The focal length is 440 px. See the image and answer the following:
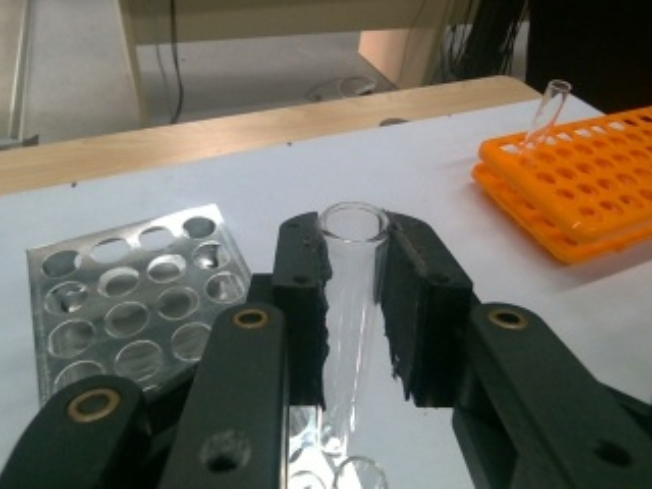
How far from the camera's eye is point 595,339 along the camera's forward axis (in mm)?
309

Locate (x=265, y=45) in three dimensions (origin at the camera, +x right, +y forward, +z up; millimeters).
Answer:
(-313, 2261, 1028)

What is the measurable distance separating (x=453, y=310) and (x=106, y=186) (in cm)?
35.6

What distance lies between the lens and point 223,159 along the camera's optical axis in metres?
0.406

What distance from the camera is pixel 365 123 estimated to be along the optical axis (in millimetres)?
519

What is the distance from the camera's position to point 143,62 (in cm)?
161.8

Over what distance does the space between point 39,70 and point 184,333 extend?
220.6cm

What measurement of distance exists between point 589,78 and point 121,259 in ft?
4.512

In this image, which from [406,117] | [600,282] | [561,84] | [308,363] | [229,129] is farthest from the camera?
[406,117]

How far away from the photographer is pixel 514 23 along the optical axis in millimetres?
1398

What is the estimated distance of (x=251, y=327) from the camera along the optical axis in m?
0.072

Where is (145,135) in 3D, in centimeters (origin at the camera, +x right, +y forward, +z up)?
(-19.1, 45.5, 11.5)

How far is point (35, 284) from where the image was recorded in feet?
0.666

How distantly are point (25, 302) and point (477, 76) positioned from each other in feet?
5.038

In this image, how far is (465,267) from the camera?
1.126 feet

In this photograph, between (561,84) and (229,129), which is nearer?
(561,84)

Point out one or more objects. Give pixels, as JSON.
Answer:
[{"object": "clear glass test tube", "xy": [351, 306]}]

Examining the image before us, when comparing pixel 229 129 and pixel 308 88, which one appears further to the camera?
pixel 308 88
